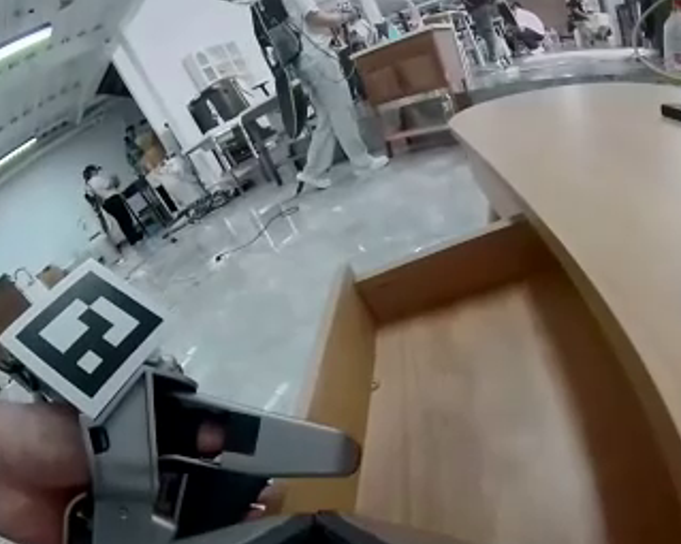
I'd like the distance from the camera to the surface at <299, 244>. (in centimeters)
Roughly 167.8 cm.
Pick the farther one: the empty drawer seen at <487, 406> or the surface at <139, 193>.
It would be the surface at <139, 193>.
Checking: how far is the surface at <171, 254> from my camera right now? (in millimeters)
It's roughly 2805 mm from the lens.
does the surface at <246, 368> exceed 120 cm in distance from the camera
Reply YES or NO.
NO.
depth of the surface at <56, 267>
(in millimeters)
It's roughly 4647 mm from the lens.
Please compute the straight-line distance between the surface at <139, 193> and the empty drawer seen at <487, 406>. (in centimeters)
About 587.8 cm, straight-line.
